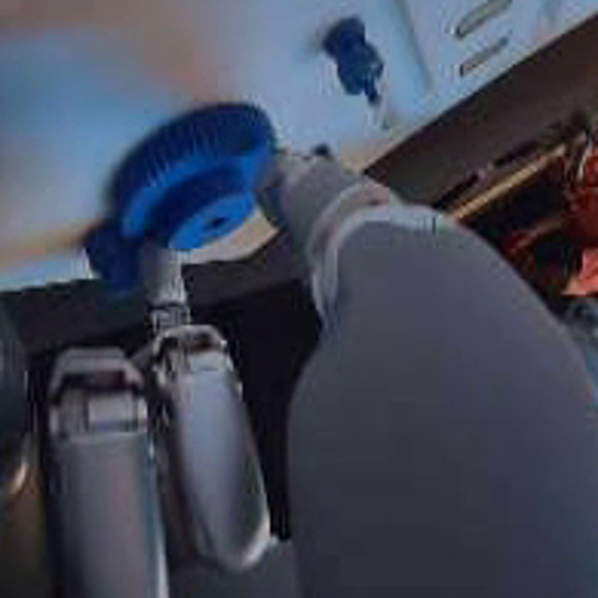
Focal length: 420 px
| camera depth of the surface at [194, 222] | 13.3 cm. |
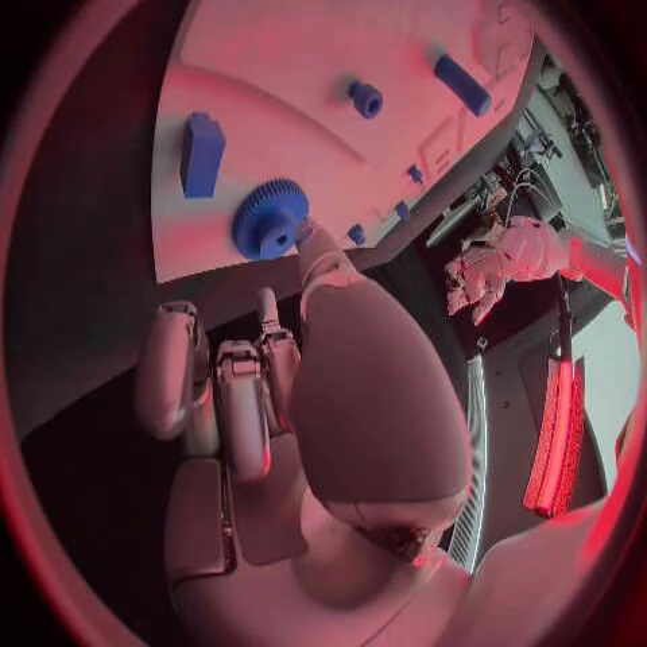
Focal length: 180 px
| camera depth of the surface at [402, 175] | 18.6 cm. |
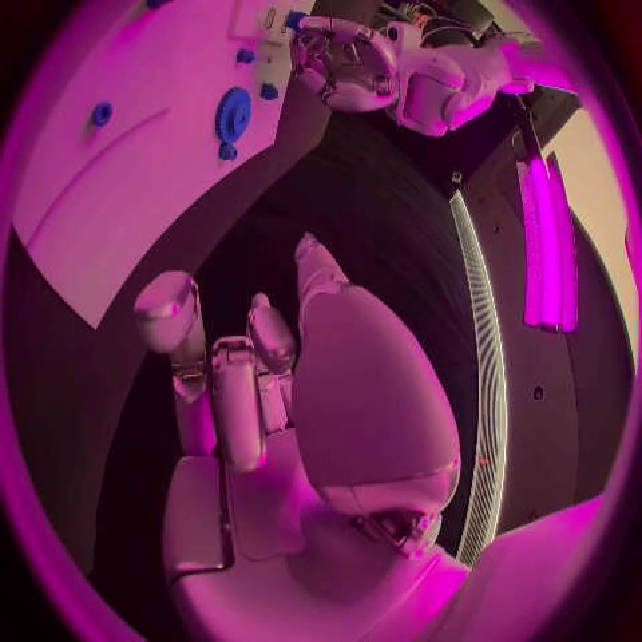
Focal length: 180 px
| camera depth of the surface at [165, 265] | 19.3 cm. |
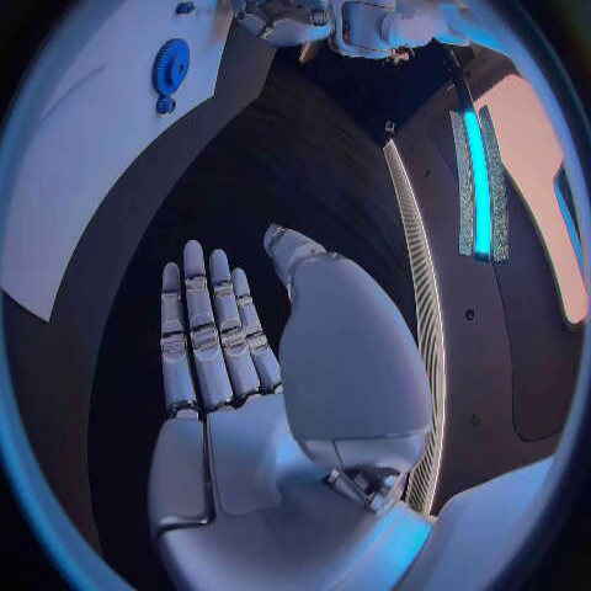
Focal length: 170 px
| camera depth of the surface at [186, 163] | 27.3 cm. |
